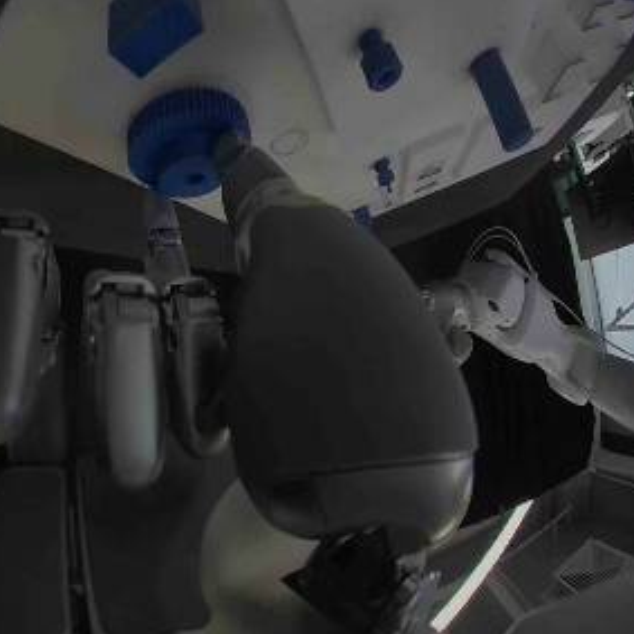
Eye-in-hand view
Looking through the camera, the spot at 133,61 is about 5.0 cm away.
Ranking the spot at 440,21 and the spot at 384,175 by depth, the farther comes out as the spot at 384,175.
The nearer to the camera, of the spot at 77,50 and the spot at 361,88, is the spot at 77,50.
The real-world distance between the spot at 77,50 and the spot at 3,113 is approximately 4.3 cm.
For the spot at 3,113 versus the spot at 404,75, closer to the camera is the spot at 3,113.
